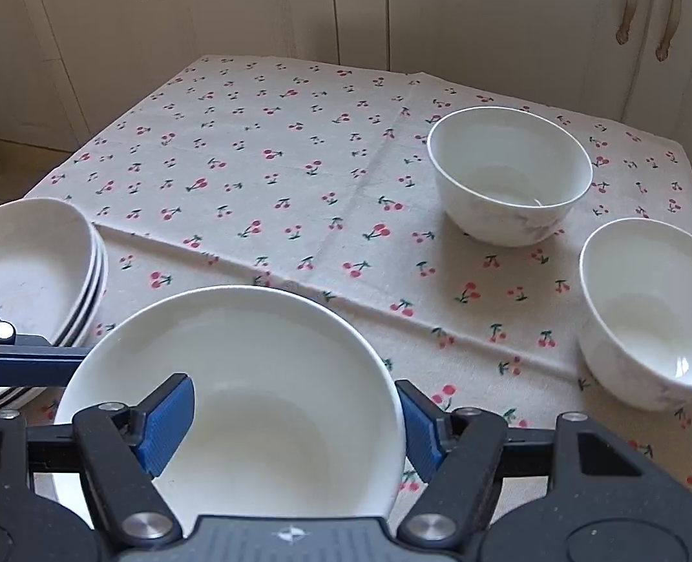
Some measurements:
> Estimate the distance from the camera to the point at 290,437. [cm] Round it.
15
> Which of the point at 408,193 and the point at 169,40 is at the front, depth-wise?
point at 408,193
> Quick one: depth of the point at 280,312? [cm] Round it.
15
> What's the depth of the point at 452,73 in this frame? [cm] Round it.
69
